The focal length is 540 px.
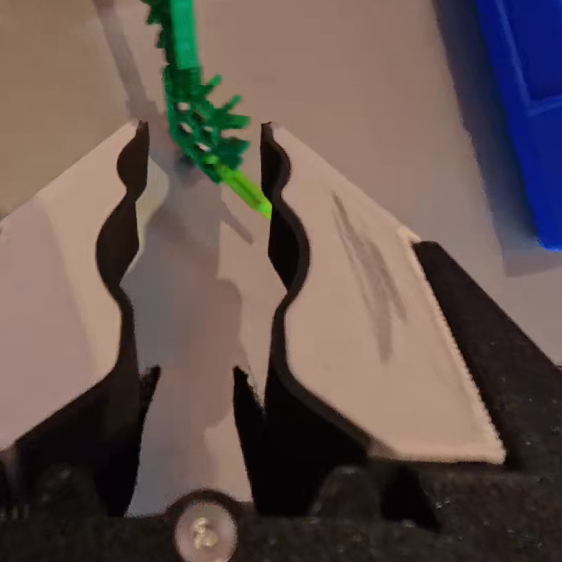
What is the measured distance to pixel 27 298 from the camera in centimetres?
7.9

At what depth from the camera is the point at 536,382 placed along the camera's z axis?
0.260 feet

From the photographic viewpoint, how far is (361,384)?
76 mm

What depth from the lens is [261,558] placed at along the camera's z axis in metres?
0.06

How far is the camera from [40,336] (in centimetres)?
7.4

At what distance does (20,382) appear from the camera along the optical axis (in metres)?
0.07

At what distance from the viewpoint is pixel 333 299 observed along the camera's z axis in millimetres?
86

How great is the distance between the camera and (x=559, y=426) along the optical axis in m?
0.07
